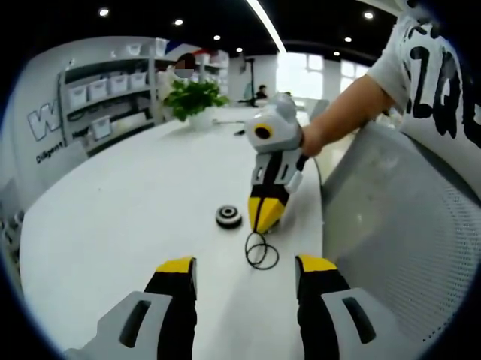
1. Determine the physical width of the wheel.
4.1 cm
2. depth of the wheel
24.9 cm
